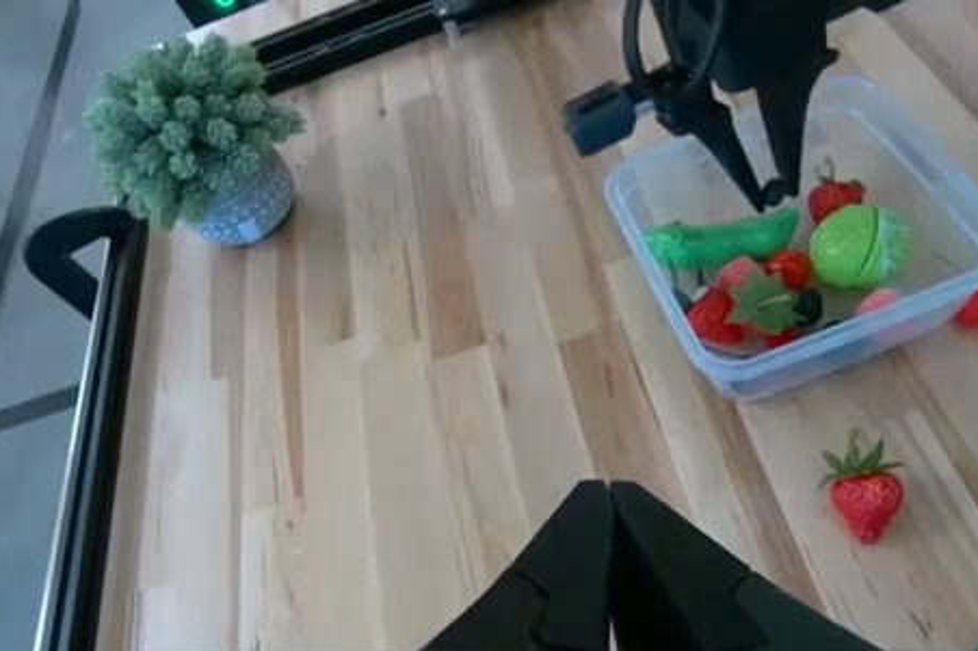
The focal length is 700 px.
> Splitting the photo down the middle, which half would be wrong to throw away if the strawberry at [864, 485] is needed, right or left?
Right.
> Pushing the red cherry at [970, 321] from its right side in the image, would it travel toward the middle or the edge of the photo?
The middle.
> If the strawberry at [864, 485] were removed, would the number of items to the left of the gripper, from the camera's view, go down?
No.
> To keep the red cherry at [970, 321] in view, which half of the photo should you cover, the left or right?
Left.
